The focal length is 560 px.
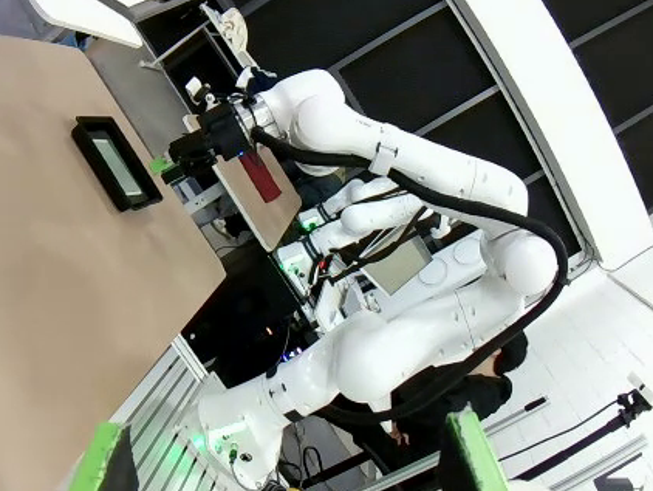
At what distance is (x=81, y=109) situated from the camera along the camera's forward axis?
36.91 inches

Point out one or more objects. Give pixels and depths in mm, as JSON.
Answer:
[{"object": "tray", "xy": [115, 164], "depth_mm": 930}]

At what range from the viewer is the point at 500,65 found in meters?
4.44

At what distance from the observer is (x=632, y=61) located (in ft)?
14.21

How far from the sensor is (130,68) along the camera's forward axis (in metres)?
4.25

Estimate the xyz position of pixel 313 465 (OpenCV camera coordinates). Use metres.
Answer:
(-0.063, 1.206, 2.926)

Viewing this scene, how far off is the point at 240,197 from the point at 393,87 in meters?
3.03

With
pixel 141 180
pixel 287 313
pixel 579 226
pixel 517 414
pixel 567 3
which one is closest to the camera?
pixel 141 180

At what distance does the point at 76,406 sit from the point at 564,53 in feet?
15.58

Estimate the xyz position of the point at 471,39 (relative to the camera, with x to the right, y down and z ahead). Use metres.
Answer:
(1.263, -1.781, 4.539)

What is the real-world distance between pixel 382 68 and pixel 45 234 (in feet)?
14.32

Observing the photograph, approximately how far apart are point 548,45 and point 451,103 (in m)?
1.00

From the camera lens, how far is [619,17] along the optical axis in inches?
166.12

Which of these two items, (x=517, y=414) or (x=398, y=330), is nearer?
(x=398, y=330)

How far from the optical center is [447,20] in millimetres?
4506

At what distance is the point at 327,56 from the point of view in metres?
4.67

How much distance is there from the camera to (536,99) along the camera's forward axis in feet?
14.48

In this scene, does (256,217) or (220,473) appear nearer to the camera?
(220,473)
